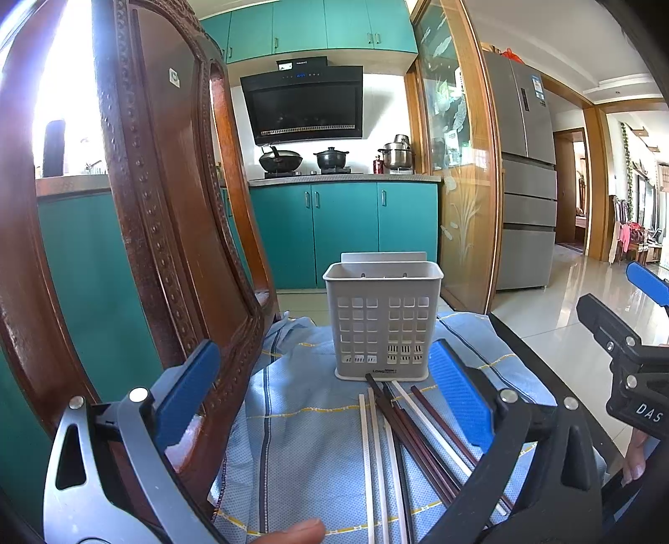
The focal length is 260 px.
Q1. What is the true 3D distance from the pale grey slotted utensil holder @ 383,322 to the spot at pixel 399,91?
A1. Just about 7.4 feet.

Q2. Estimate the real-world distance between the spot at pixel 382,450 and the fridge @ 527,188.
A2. 6.2 feet

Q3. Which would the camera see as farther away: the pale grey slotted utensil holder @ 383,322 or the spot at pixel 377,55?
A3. The more distant is the spot at pixel 377,55.

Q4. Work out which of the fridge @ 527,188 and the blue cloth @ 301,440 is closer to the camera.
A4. Pretty sure it's the blue cloth.

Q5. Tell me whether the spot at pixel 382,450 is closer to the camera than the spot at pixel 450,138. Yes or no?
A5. Yes

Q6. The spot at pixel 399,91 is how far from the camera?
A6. I'd estimate 5.8 feet.

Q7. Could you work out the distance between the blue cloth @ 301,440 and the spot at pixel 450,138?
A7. I'd say 5.4 feet.

